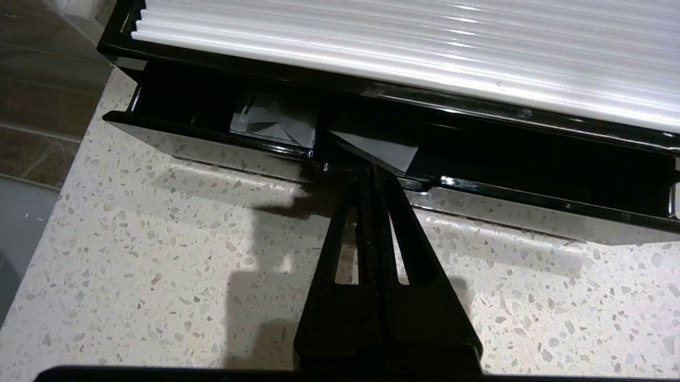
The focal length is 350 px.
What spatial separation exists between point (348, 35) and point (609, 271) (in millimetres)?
159

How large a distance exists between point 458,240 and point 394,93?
0.09 metres

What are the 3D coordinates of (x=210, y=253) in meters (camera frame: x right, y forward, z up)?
(-0.065, 0.173, -0.029)

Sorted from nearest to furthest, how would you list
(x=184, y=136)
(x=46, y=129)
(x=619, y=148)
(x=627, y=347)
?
1. (x=619, y=148)
2. (x=184, y=136)
3. (x=627, y=347)
4. (x=46, y=129)

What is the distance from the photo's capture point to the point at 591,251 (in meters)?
0.16

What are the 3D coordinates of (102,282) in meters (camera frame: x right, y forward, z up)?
(-0.120, 0.173, -0.044)

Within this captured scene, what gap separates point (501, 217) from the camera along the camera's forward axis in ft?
0.47

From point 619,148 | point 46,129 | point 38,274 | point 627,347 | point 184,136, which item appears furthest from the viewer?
point 46,129

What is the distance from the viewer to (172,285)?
0.17 meters

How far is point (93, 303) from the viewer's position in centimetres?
17.1

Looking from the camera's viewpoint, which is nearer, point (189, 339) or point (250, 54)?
point (250, 54)

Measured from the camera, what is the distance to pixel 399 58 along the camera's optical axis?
11.6 cm

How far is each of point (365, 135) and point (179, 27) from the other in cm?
8.2

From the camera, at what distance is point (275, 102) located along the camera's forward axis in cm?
14.7

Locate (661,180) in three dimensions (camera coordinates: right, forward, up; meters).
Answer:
(0.110, 0.117, 0.005)

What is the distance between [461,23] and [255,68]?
72 millimetres

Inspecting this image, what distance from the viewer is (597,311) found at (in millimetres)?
157

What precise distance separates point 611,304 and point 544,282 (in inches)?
1.20

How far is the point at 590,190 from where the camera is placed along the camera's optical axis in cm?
15.0

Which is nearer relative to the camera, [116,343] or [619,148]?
[619,148]

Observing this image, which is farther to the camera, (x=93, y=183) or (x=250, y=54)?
(x=93, y=183)

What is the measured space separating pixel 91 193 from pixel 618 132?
23.5 centimetres

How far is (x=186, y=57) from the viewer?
121 millimetres
